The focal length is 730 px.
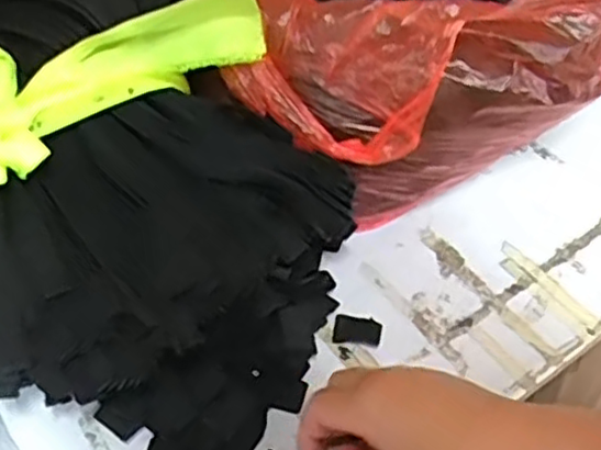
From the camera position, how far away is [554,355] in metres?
0.454

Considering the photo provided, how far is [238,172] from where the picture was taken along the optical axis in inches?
17.50

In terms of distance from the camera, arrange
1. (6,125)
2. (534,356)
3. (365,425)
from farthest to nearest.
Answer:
(534,356) > (6,125) > (365,425)

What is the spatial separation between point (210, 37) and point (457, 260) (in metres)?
0.216

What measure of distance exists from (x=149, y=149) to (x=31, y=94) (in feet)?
0.236

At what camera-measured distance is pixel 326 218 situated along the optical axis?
44.6 cm

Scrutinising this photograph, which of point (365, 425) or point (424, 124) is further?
point (424, 124)

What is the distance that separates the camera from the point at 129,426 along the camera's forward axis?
16.97 inches

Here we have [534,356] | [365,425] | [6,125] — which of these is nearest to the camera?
[365,425]

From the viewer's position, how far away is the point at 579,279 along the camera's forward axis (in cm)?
48.3

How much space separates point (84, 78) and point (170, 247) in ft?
0.366

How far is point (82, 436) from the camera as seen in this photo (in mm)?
435

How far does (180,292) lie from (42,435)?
0.128 m

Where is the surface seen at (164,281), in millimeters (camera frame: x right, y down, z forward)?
(-74, 31, 401)

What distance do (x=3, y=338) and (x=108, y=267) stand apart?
0.066 metres

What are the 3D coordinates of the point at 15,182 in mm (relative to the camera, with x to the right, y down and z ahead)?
(-155, -23, 401)

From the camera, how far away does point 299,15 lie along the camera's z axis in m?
0.423

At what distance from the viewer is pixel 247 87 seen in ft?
1.482

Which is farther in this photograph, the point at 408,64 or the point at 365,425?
the point at 408,64

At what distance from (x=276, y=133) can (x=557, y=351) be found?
22.1 centimetres

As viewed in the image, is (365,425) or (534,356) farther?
(534,356)

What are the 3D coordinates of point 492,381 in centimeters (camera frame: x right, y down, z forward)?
(11.8, 9.6, 44.7)

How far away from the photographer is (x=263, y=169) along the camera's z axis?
1.457 feet
